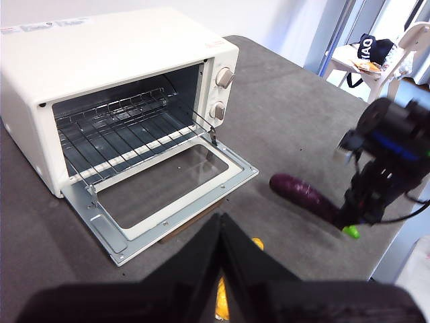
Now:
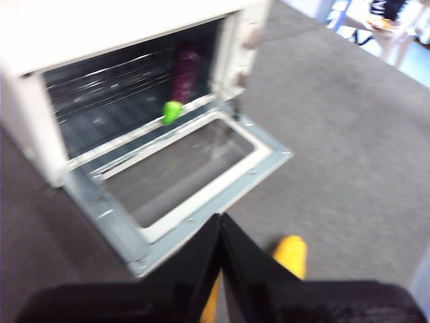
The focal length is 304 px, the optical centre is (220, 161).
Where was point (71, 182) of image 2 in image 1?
[71, 193]
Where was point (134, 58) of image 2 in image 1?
[131, 95]
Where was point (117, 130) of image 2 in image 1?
[113, 154]
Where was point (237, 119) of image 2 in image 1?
[215, 144]
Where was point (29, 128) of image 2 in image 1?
[42, 145]
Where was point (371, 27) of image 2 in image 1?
[359, 70]
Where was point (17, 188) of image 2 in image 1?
[30, 198]
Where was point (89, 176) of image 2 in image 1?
[86, 188]
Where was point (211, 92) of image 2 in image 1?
[195, 123]
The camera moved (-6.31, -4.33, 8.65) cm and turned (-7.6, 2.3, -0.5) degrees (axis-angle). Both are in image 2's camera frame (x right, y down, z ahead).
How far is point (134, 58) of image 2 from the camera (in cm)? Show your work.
Match in image 1: (131, 95)
Lens distortion: small
Corrected for the turn = (131, 95) rotated by (7.6, -2.3, 0.5) degrees = (115, 49)
Parallax in x = 115 − 134 = -19 px
Pixels from centre = 115 − 220 = -105 px
Depth = (focal length × move right − pixels from centre × move ahead) ÷ parallax = (304 × (-6.31) − (-105) × 8.65) ÷ (-19) = (-1918.24 − (-908.25)) ÷ (-19) = -1009.99 ÷ (-19) = 53.2 cm
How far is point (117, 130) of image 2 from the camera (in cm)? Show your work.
Match in image 1: (113, 154)
Lens distortion: small
Corrected for the turn = (113, 154) rotated by (7.6, -2.3, 0.5) degrees = (98, 112)
Parallax in x = 98 − 117 = -19 px
Pixels from centre = 98 − 220 = -122 px
Depth = (focal length × move right − pixels from centre × move ahead) ÷ parallax = (304 × (-6.31) − (-122) × 8.65) ÷ (-19) = (-1918.24 − (-1055.3)) ÷ (-19) = -862.94 ÷ (-19) = 45.4 cm
